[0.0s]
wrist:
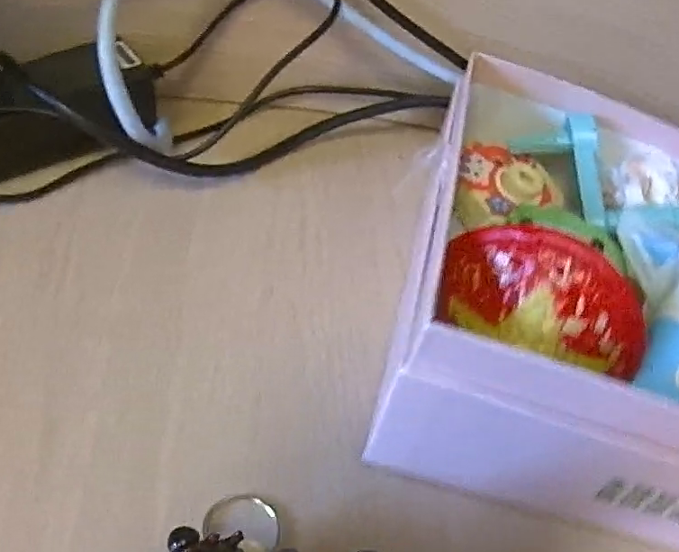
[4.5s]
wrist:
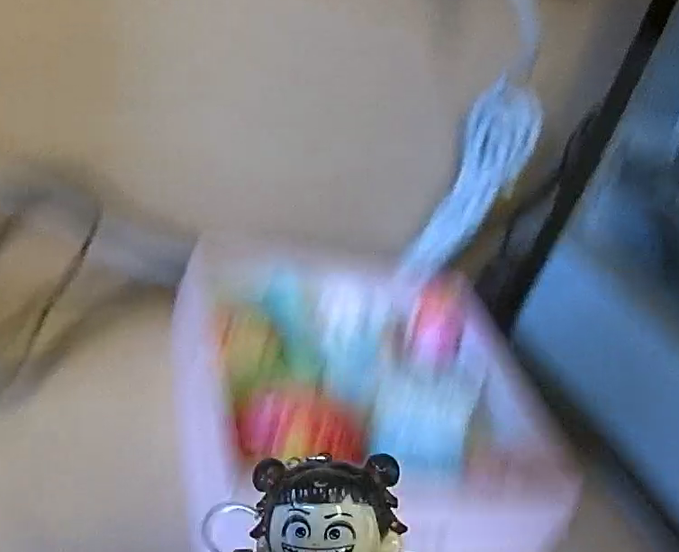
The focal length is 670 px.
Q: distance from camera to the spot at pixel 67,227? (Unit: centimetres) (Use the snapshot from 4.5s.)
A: That's 39.2 centimeters.
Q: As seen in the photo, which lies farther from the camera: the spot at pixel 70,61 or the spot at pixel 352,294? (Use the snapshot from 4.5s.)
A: Probably the spot at pixel 352,294.
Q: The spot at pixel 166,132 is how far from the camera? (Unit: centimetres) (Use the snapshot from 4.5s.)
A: The depth is 39.8 centimeters.
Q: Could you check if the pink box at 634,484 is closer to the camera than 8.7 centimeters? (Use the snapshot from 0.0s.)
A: no
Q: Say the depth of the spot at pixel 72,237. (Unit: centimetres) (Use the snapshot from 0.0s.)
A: About 27.1 centimeters.
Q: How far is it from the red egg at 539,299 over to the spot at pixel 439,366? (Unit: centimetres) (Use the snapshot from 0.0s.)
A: I'd say 4.3 centimeters.
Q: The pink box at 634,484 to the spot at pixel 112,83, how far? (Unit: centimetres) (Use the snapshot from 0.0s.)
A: About 24.0 centimeters.
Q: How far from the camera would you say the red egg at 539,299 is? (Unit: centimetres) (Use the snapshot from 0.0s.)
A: Roughly 20.1 centimeters from the viewpoint.
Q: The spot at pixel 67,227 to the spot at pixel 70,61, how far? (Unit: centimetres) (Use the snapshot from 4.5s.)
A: roughly 10.5 centimeters
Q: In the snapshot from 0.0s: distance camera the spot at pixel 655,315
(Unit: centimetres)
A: 22.8 centimeters, roughly.
